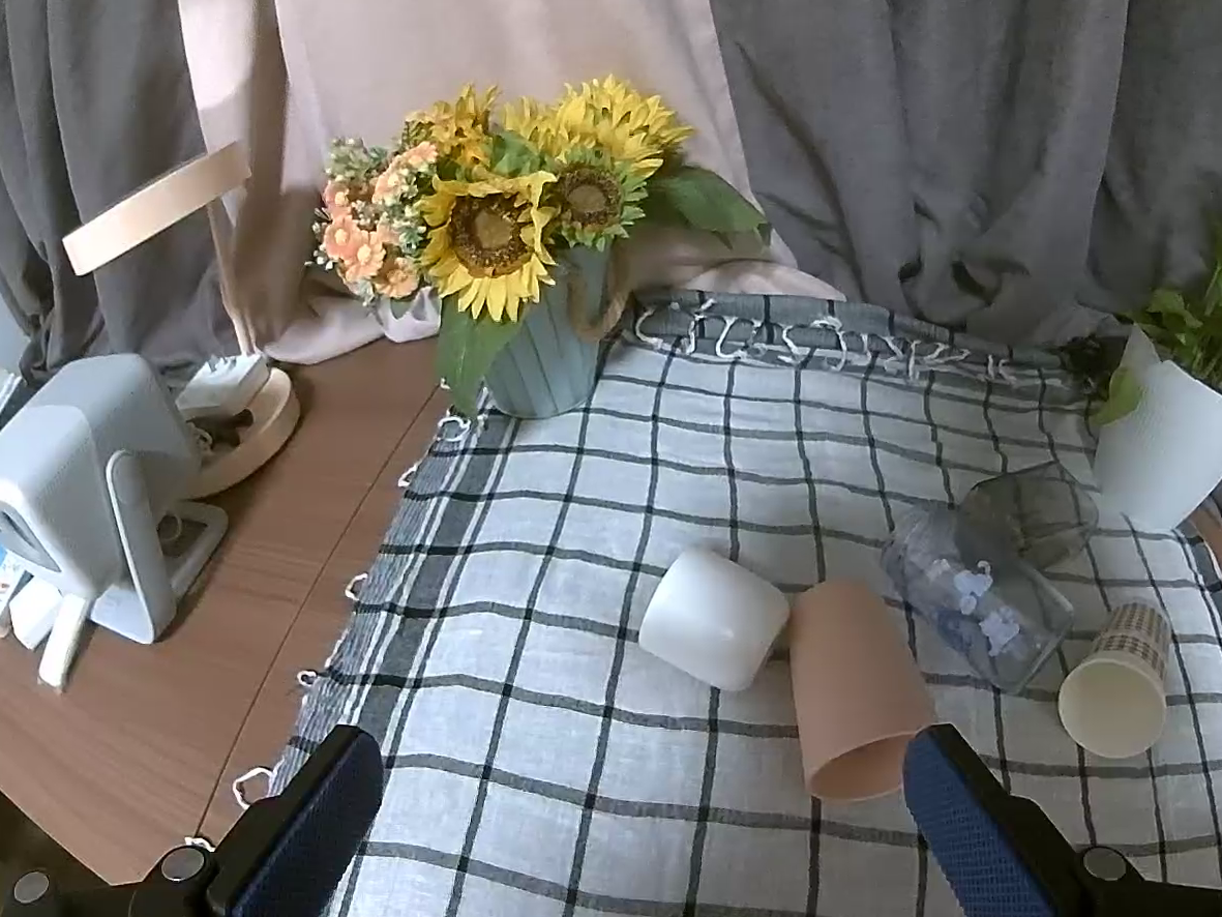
Estimate the width of the white cup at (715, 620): is it above 100 mm?
No
The checked cloth at (600, 895) doesn't move. Which way, right or left, does the white plant pot at (1158, 461) need to travel in the image to reach it?
Left
Would a person carrying the sunflower vase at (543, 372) over to the white plant pot at (1158, 461) have to move it toward the right or the left side of the photo?
Right
right or left: where does the white cup have to go to get to the white plant pot at (1158, 461)?
Right
To be at the sunflower vase, must the checked cloth at (600, 895) go farther from the camera or closer to it?
Farther
